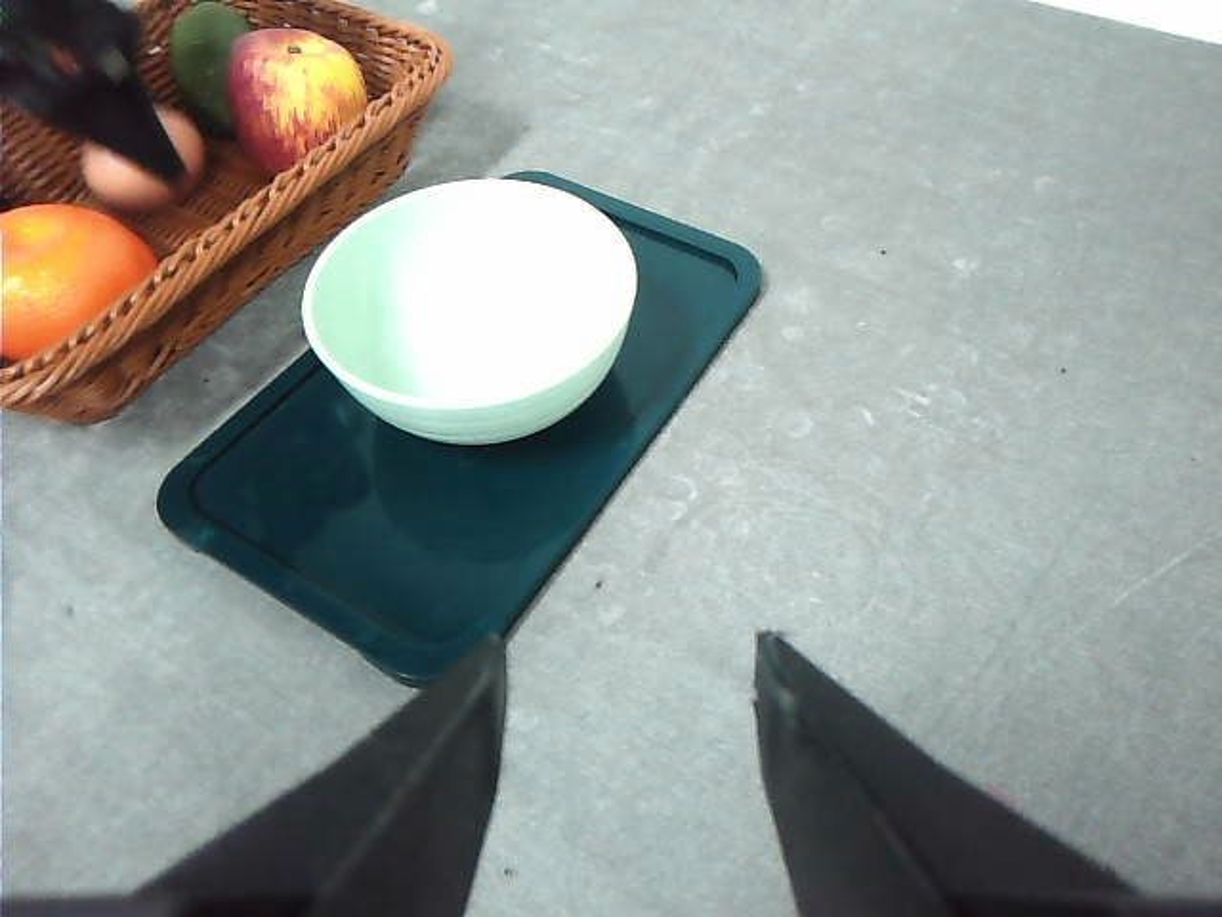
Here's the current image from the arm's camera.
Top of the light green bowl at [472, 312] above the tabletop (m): 0.06
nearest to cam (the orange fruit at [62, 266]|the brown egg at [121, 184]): orange fruit
